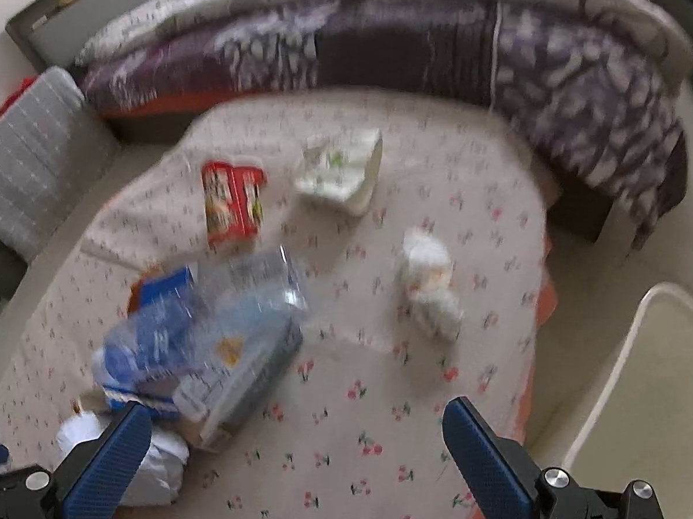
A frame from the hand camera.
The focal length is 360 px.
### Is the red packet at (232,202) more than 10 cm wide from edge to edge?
No.

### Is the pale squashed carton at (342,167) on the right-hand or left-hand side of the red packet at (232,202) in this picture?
Right.

